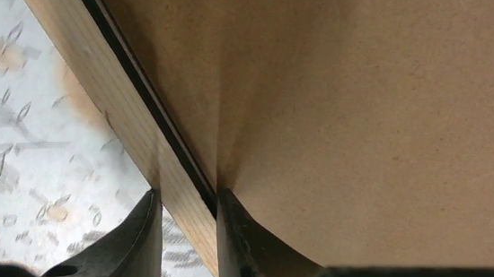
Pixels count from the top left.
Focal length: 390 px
the brown backing at pixel (392, 92) lateral side	Right.
the brown backing at pixel (392, 92) camera depth	128 millimetres.
